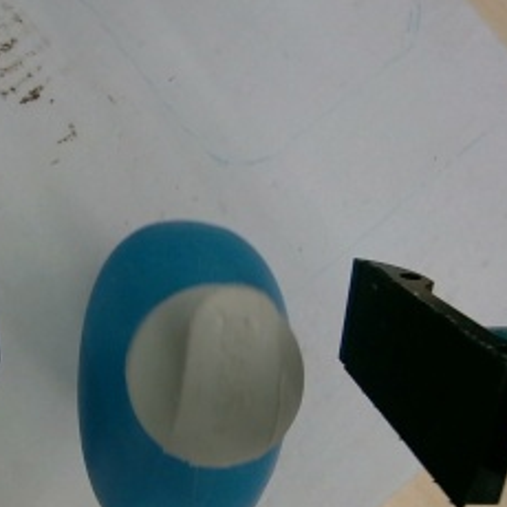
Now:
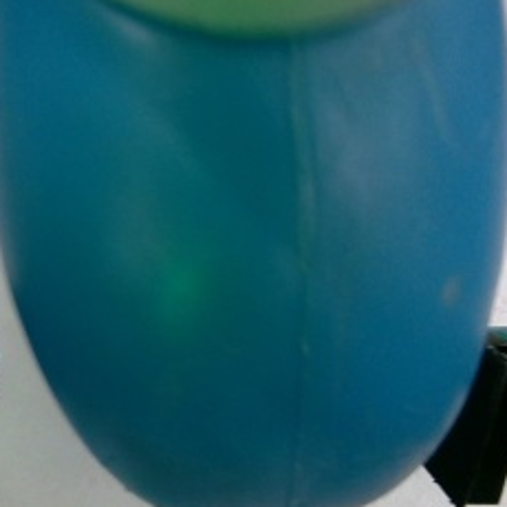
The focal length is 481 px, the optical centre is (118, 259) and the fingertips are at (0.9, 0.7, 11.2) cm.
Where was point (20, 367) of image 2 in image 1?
[21, 364]
